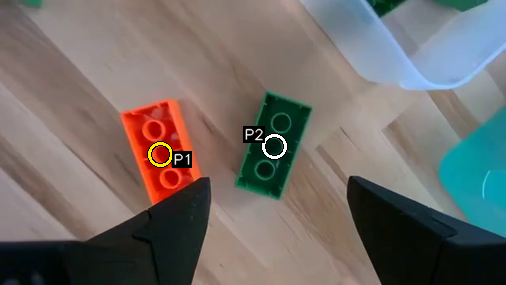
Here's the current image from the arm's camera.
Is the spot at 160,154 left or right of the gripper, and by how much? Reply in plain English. I need to move sideways to line up with the spot at 160,154, and the move is 0.073 meters left.
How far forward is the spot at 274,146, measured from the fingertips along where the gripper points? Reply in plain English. Depth-wise, along the approach, the spot at 274,146 lies in front of the fingers by 0.060 meters.
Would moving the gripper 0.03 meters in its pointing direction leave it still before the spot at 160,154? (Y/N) Y.
